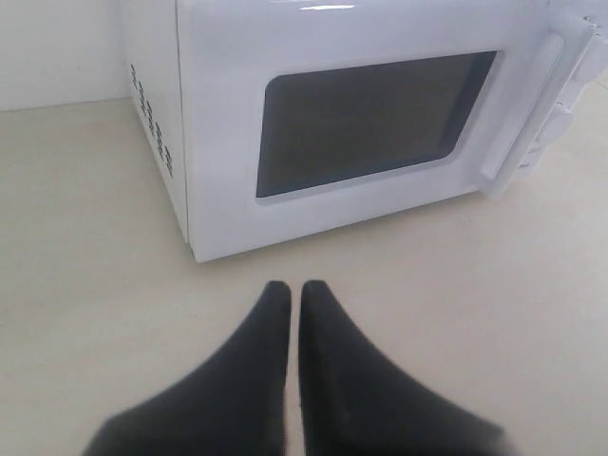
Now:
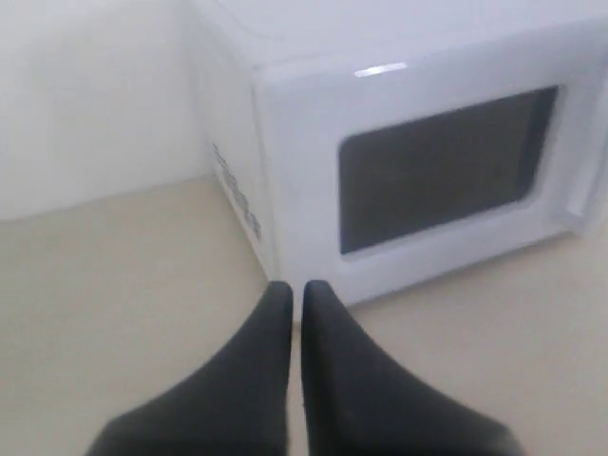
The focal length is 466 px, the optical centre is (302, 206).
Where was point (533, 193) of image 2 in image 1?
[453, 154]
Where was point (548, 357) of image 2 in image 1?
[442, 311]
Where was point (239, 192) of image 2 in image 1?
[154, 118]
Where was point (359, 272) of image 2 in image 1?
[276, 218]
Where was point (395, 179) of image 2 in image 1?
[322, 127]
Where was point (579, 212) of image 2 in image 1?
[491, 175]
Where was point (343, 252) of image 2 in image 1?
[259, 195]
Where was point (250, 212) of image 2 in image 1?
[164, 142]
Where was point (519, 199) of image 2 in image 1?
[439, 159]
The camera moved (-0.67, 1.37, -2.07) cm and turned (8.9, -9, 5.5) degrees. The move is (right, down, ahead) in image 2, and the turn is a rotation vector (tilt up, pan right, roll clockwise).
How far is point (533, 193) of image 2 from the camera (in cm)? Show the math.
In image 1: (453, 154)
Lens distortion: small
Corrected for the turn = (453, 154) rotated by (-8.9, 9, -5.5) degrees = (535, 207)
Shift in y = 207 - 193 = 14 px
Pixels from centre = 207 - 206 = 1 px
Depth = (focal length * move down - pixels from centre * move ahead) / shift = (466 * 1.37 - 1 * (-2.07)) / 14 = (638.42 - (-2.07)) / 14 = 640.49 / 14 = 45.7 cm
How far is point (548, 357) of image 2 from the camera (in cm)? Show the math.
In image 1: (442, 311)
Lens distortion: small
Corrected for the turn = (442, 311) rotated by (-8.9, 9, -5.5) degrees = (550, 381)
Shift in y = 381 - 357 = 24 px
Pixels from centre = 381 - 206 = 175 px
Depth = (focal length * move down - pixels from centre * move ahead) / shift = (466 * 1.37 - 175 * (-2.07)) / 24 = (638.42 - (-362.25)) / 24 = 1000.67 / 24 = 41.7 cm
